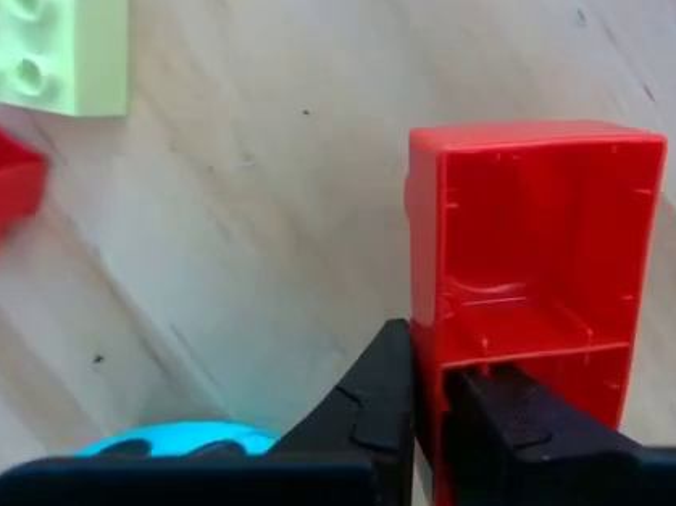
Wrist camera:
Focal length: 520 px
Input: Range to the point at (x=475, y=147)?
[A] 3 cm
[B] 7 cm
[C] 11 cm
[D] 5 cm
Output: [B]
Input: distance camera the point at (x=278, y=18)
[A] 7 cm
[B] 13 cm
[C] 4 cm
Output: [B]
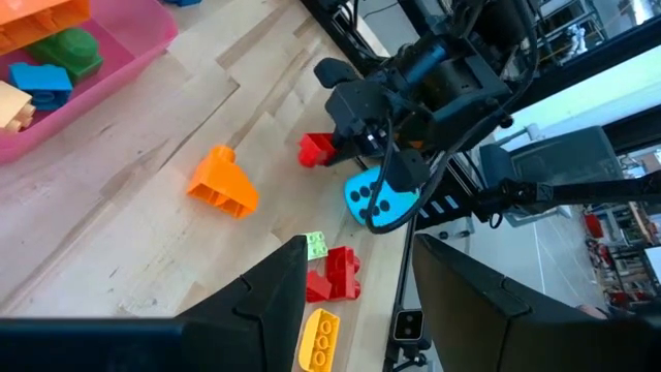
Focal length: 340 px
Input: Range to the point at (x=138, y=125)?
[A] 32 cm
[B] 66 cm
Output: [A]
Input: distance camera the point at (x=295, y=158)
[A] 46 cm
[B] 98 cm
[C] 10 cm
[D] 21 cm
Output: [A]
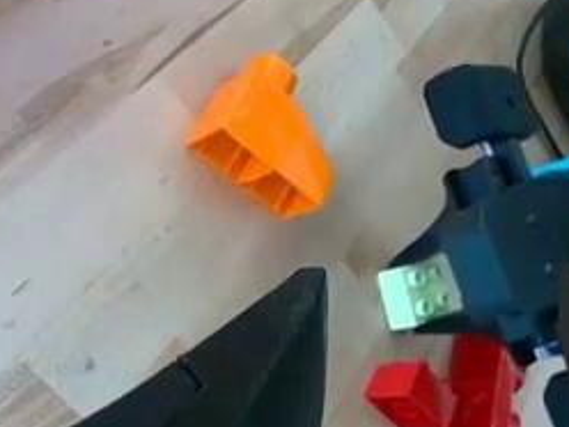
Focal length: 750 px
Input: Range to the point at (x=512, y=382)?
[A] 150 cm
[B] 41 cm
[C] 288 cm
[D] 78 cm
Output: [B]
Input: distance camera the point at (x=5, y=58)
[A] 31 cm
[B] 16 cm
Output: [A]
